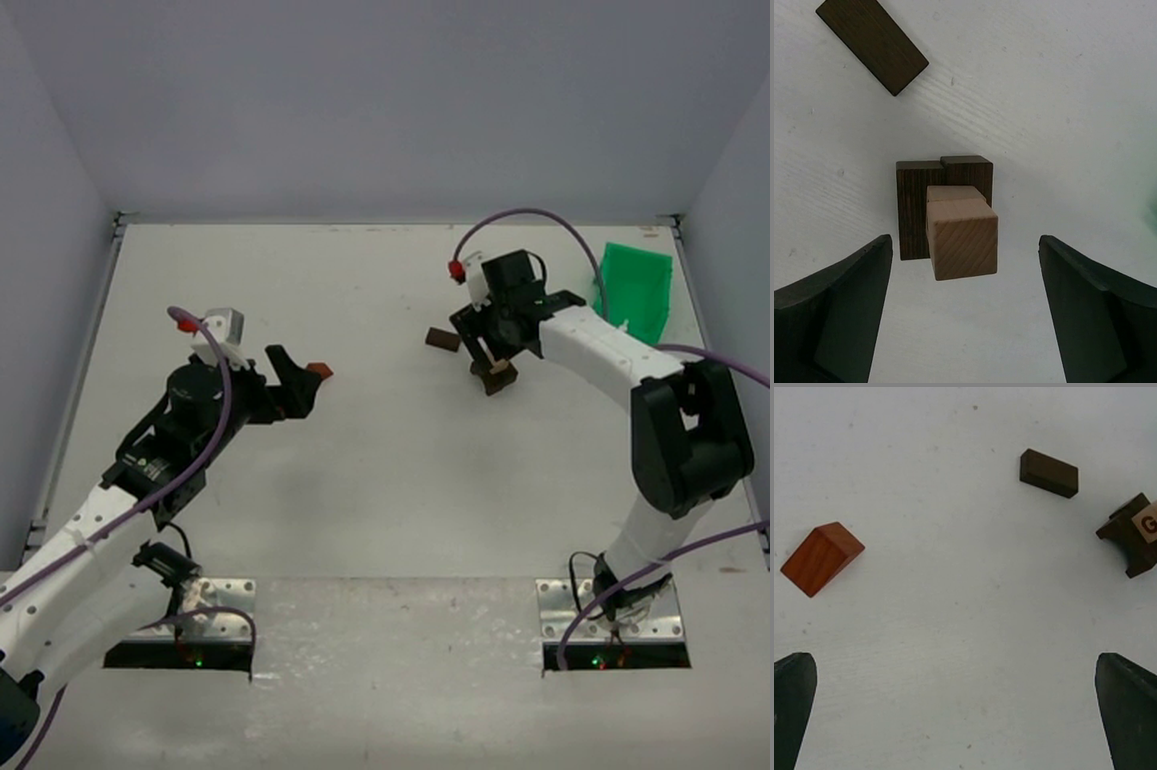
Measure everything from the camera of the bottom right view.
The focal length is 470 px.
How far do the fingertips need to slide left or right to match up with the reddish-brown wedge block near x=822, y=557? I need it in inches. Something like 3.9 inches left.
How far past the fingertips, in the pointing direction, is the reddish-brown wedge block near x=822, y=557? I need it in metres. That'd be 0.167 metres.
